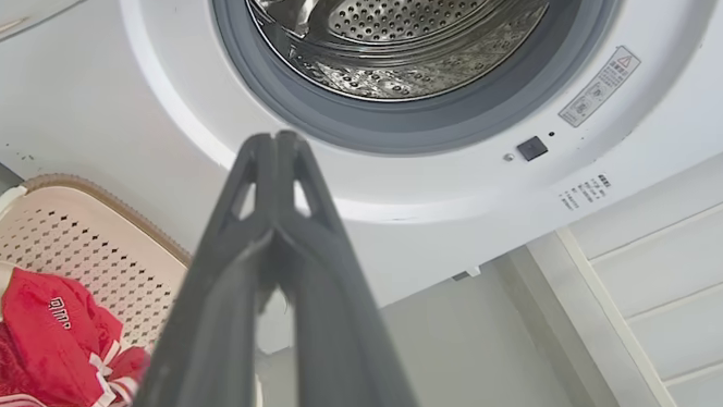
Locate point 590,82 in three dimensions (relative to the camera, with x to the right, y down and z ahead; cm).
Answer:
(20.8, -11.2, 50.7)

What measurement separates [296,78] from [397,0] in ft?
1.09

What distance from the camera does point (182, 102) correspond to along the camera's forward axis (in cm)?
51.3

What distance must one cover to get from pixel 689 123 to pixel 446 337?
2.977ft

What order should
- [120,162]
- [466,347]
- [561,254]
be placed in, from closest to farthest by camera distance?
[120,162] < [466,347] < [561,254]

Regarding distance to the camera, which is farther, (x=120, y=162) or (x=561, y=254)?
(x=561, y=254)

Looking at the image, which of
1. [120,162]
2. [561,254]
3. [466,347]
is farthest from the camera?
[561,254]

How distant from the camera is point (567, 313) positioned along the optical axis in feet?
6.54

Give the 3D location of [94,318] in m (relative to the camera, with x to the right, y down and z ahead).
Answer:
(-0.296, 0.129, 0.583)

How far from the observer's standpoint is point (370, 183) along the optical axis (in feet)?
1.93

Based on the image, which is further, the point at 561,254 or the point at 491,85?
the point at 561,254

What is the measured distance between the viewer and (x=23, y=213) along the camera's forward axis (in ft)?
1.58

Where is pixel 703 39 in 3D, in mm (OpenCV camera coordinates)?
(280, -135, 456)

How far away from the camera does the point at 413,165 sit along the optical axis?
57.5 centimetres

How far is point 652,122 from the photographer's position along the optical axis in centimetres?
51.1

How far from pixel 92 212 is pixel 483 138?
0.40m

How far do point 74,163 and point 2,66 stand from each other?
12.8 cm

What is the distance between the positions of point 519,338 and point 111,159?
1.43 m

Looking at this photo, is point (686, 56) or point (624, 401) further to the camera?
point (624, 401)

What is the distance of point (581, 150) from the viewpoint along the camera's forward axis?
0.55 meters

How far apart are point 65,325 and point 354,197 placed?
0.33 m

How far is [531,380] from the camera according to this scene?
1617mm

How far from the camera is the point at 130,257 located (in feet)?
1.85
